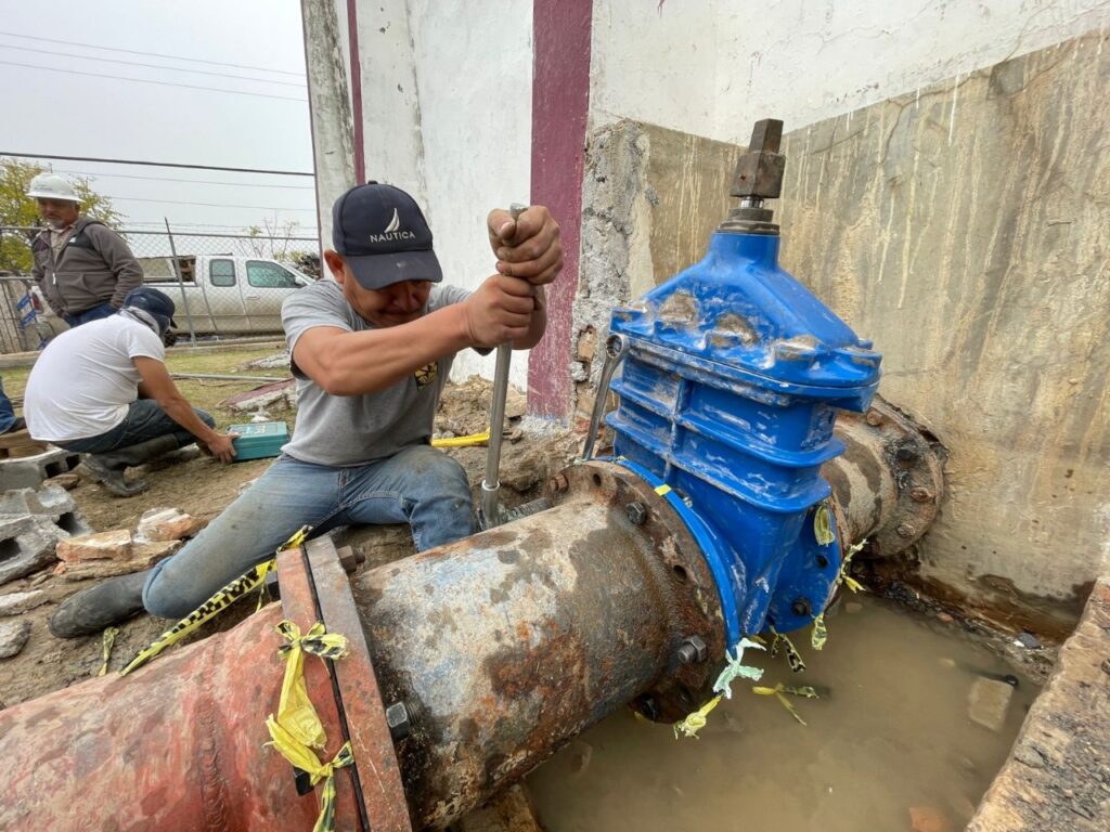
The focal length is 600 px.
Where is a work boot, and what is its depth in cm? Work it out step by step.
Pixel: (99, 606)
Opposite edges: (50, 631), (149, 573)
Apparent size = √((149 - 50)² + (631 - 573)²) = 115 px
Real size ≈ 26.4 cm
Distance from the camera = focal length × real size / apparent size = 600 × 26.4 / 115 = 137.7 cm
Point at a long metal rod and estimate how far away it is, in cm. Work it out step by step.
Pixel: (497, 424)
Opposite edges: (488, 528), (518, 204)
Apparent size = √((518 - 488)² + (528 - 204)²) = 325 px
Real size ≈ 64.2 cm
Distance from the camera = focal length × real size / apparent size = 600 × 64.2 / 325 = 118.5 cm
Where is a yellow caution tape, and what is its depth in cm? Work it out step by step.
Pixel: (216, 603)
Opposite edges: (120, 675), (309, 530)
Apparent size = √((309 - 120)² + (675 - 530)²) = 238 px
Real size ≈ 46.2 cm
Distance from the camera = focal length × real size / apparent size = 600 × 46.2 / 238 = 116.5 cm
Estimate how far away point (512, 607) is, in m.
0.88
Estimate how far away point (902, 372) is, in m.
1.52
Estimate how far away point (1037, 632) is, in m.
1.43
